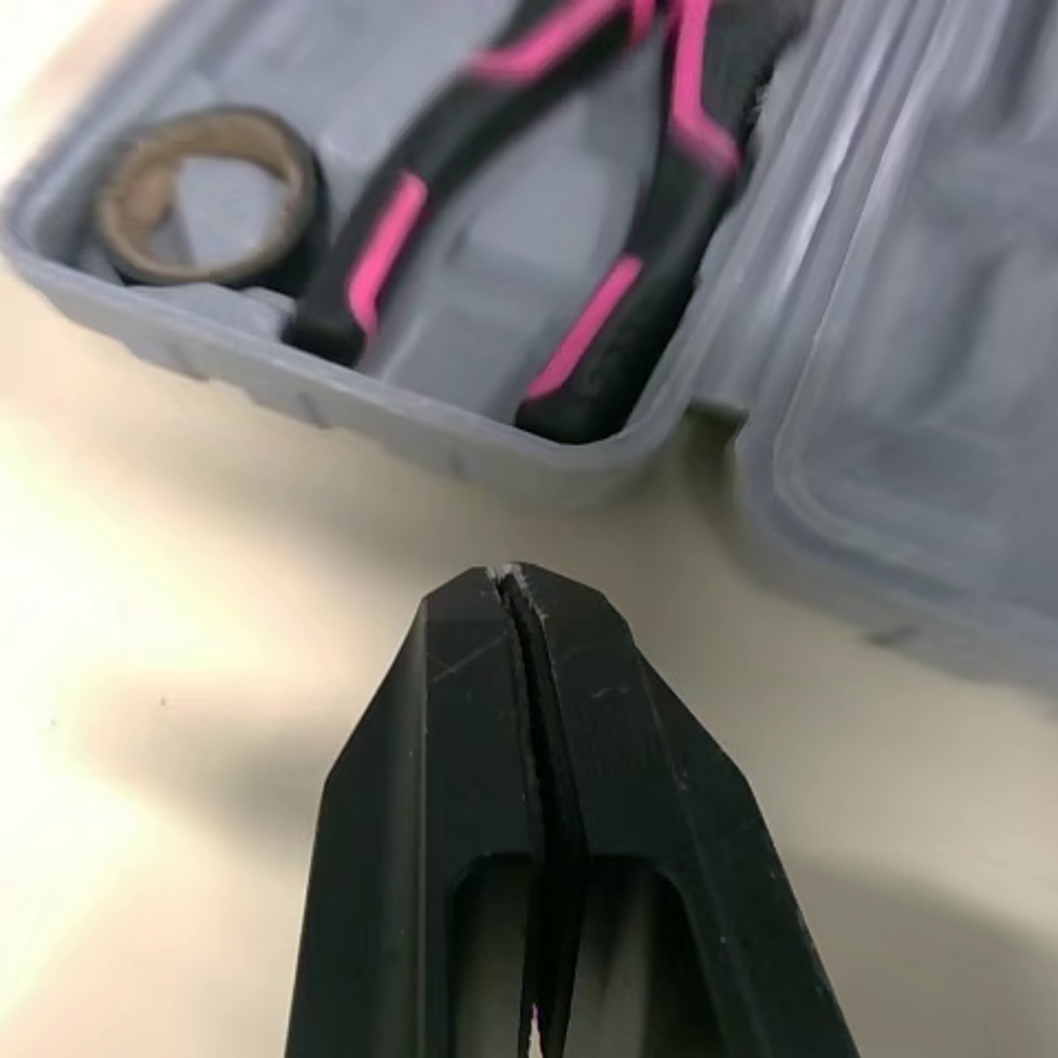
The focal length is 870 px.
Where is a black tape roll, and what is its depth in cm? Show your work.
Pixel: (135, 199)
Opposite edges: (101, 190), (325, 204)
Apparent size = √((325 - 101)² + (204 - 190)²) = 224 px
Actual size ≈ 4.2 cm
Depth = focal length × actual size / apparent size = 870 × 4.2 / 224 = 16.3 cm
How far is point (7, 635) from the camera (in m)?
0.139
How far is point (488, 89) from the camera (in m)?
0.154
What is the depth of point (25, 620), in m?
0.140
